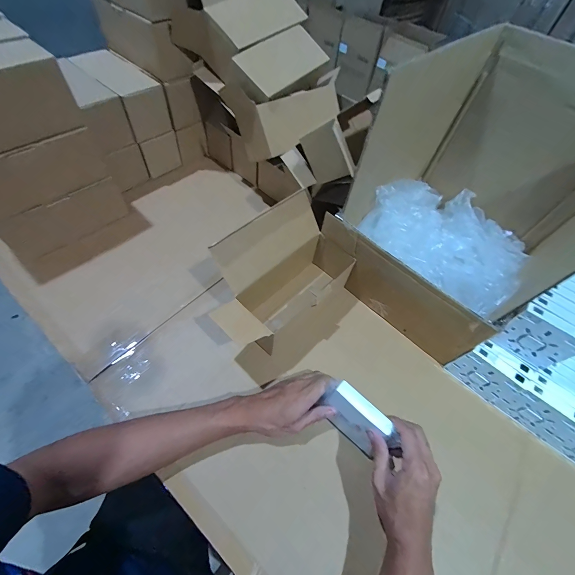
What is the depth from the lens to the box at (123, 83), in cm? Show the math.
Edges: (96, 51), (164, 133)
Physical span across the view: about 24.0 cm
Span in the image = sqrt((164 - 96)^2 + (133 - 51)^2) = 107 px
Focal length: about 290 px
Depth = focal length * physical span / span in the image = 290 * 24.0 / 107 = 65.0 cm
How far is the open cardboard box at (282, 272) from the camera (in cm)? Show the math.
Edges: (223, 331), (340, 247)
Physical span across the view: about 25.3 cm
Span in the image = sqrt((340 - 223)^2 + (331 - 247)^2) = 144 px
Depth = focal length * physical span / span in the image = 290 * 25.3 / 144 = 51.0 cm
